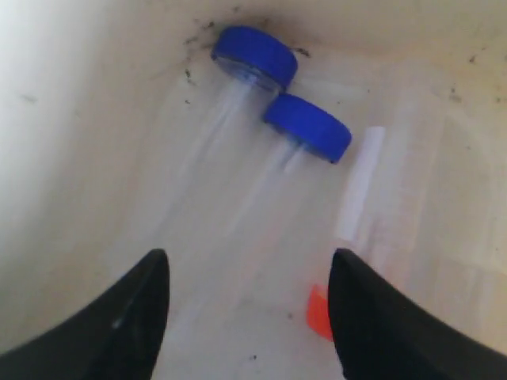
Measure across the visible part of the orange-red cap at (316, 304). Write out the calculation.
Actual size ≈ 2.0 cm
Edges: (314, 284), (319, 334)
Size in the image = √((319 − 314)² + (334 − 284)²) = 50 px
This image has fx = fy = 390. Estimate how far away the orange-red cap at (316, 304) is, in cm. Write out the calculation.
Distance = focal length × actual size ÷ size in the image = 390 × 2.0 ÷ 50 = 15.6 cm
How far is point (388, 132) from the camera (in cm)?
16.6
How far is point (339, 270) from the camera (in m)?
0.108
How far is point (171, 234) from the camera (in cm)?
16.9
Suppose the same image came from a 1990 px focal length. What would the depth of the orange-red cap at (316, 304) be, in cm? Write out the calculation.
Distance = focal length × actual size ÷ size in the image = 1990 × 2.0 ÷ 50 = 79.6 cm
